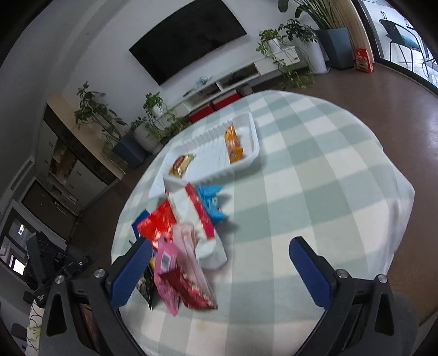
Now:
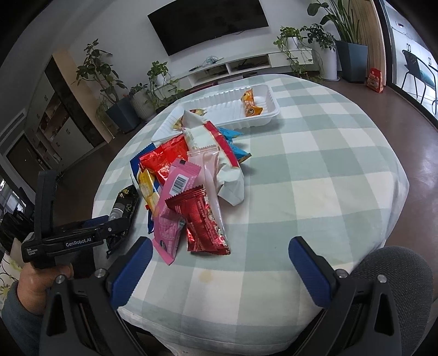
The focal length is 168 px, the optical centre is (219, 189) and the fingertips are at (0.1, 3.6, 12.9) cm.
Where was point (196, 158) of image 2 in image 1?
[177, 233]
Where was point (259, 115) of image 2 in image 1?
[239, 161]
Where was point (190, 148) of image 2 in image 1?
[174, 216]
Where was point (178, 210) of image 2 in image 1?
[168, 283]
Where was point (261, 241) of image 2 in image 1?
[241, 299]
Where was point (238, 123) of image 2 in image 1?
[221, 172]
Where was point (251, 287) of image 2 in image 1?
[234, 336]
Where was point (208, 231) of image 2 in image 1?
[193, 297]
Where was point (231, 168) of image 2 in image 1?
[207, 240]
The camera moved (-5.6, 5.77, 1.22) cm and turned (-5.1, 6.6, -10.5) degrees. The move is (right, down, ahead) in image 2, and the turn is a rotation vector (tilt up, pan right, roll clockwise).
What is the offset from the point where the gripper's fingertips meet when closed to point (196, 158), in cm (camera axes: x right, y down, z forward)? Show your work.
In image 1: (177, 233)
Lens distortion: small
With the camera's turn undone = (177, 233) rotated by (5.1, -6.6, 10.5) degrees = (151, 209)
Disparity in y = 209 − 158 = 51 px
Pixels from centre = 209 − 189 = 20 px
Depth = (focal length × move down − pixels from centre × move ahead) / disparity = (168 × 5.77 − 20 × 1.22) / 51 = (969.36 − 24.4) / 51 = 944.96 / 51 = 18.5 cm
Right of the camera = (x − centre x) × depth / focal length = (196 − 219) × 18.5 / 168 = -2.5 cm
Down from the camera = (y − centre y) × depth / focal length = (158 − 189) × 18.5 / 168 = -3.4 cm
Offset = (right, down, depth) − fingertips = (-2.5, -3.4, 18.5) − (0.1, 3.6, 12.9) = (-2.6, -7.0, 5.6) cm
Between the fingers? no
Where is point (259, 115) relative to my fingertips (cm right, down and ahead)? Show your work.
In image 1: (239, 161)
Lens distortion: too large to triangulate
Estimated depth ≈ 25.0 cm
Right of the camera ≈ 6.6 cm
Down from the camera ≈ -12.0 cm
Offset = (right, down, depth) − fingertips = (6.6, -12.0, 25.0) − (0.1, 3.6, 12.9) = (6.5, -15.6, 12.1) cm
Between the fingers? no
